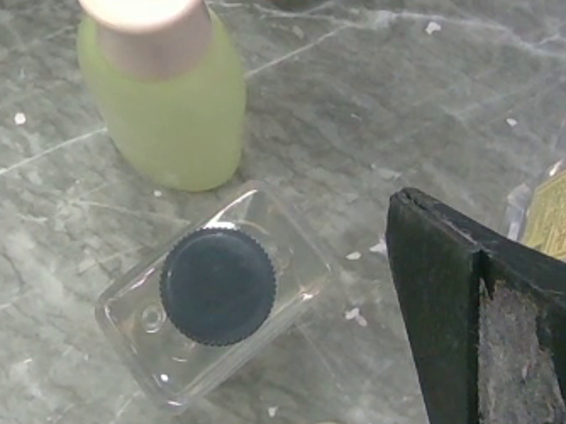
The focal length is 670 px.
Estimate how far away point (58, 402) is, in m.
0.353
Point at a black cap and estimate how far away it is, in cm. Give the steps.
Pixel: (219, 280)
Opposite edges: (217, 228), (217, 345)
Apparent size = 345 - 228 = 117 px
Actual size ≈ 3.4 cm
Depth = focal length · actual size / apparent size = 670 · 3.4 / 117 = 19.5 cm
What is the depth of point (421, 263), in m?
0.128
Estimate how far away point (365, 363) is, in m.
0.358
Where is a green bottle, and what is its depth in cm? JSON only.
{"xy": [161, 68], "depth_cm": 25.6}
